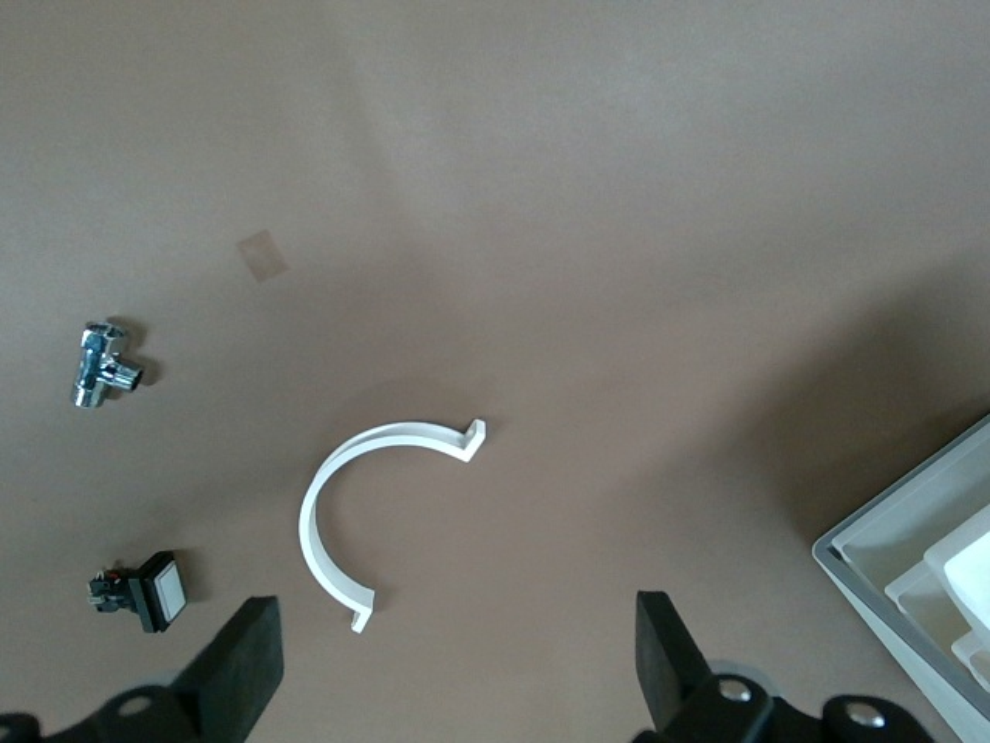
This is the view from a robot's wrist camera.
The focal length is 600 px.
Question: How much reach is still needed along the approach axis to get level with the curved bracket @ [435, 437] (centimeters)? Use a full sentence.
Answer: The forward offset of the curved bracket @ [435, 437] from the gripper's fingertips along the approach axis is 27.4 cm.

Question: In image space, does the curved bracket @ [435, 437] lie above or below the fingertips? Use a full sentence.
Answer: The curved bracket @ [435, 437] appears above the fingertips in the photo.

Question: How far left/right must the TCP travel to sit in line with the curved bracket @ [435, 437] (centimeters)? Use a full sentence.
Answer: The off-center distance of the curved bracket @ [435, 437] from the gripper centerline is 3.7 cm left.

